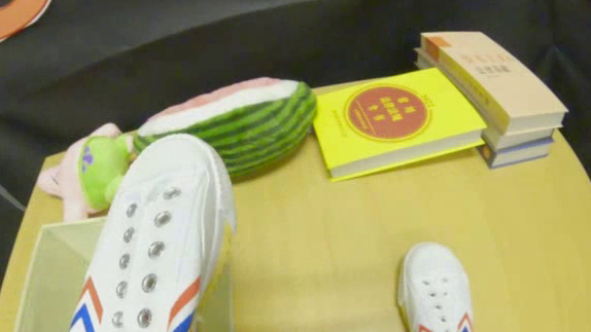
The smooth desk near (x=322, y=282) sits 0.395m from the camera.
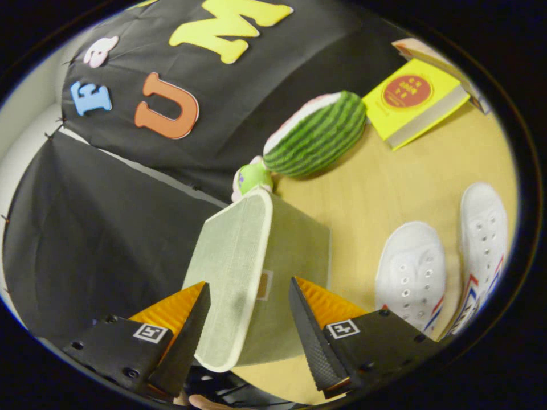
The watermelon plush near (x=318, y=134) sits 0.330m from the camera.
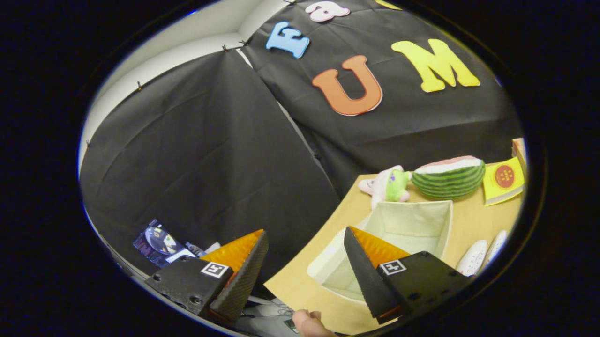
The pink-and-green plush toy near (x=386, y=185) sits 0.471m from the camera.
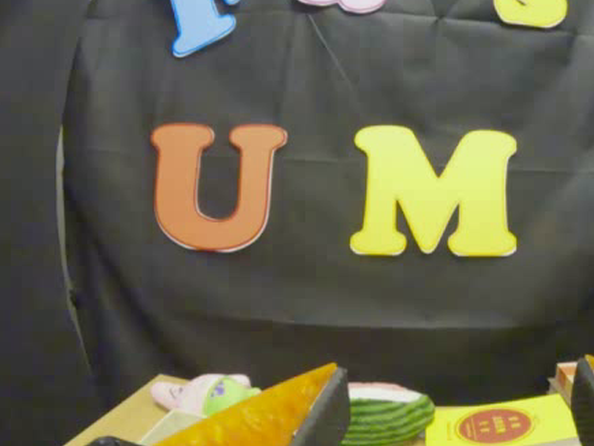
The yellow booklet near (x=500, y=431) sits 0.633m from the camera.
